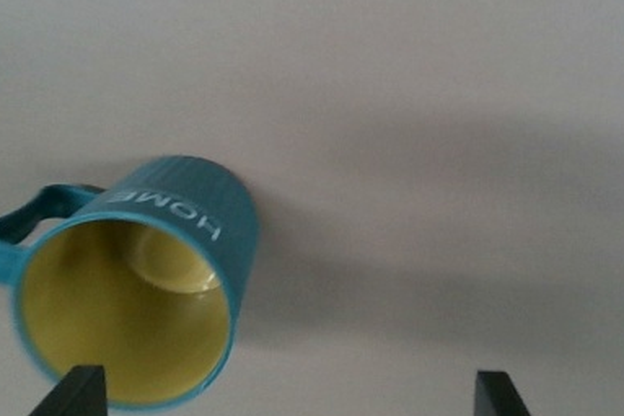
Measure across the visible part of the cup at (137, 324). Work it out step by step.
Actual size ≈ 8.8 cm
Edge pixels: (104, 192), (159, 408)
Apparent size = sqrt((159 - 104)^2 + (408 - 192)^2) = 223 px
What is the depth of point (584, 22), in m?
0.30
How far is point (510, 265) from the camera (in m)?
0.33
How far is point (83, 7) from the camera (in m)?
0.29
